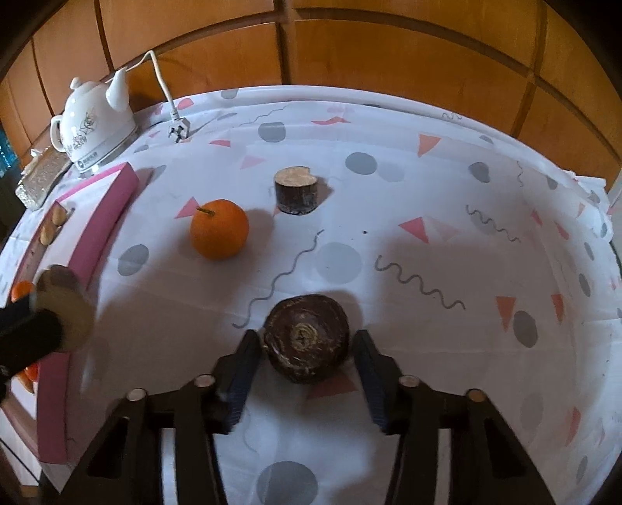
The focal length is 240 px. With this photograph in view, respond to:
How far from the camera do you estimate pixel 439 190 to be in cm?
19.2

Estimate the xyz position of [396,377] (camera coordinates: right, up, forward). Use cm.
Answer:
(3.4, -4.1, 8.0)

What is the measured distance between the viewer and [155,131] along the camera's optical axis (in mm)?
304

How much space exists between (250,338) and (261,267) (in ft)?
0.182

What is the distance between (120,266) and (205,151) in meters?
0.149

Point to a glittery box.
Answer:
[42,178]

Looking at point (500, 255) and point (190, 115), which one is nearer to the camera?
point (500, 255)

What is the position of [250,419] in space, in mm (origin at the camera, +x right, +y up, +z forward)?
(-28, -76, 103)

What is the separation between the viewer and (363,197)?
0.613 ft

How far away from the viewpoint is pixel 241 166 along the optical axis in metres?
0.211

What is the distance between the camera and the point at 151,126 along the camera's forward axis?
0.328m

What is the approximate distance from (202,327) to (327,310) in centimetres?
7.4

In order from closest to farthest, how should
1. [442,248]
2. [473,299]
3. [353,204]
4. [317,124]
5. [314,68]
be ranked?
[473,299] → [442,248] → [353,204] → [317,124] → [314,68]

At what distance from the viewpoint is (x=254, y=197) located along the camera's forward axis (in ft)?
0.616

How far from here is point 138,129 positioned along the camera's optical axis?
321 mm

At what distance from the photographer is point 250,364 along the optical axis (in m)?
0.098

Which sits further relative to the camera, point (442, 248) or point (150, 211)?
point (150, 211)

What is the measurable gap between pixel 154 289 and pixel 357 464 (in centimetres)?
16.3
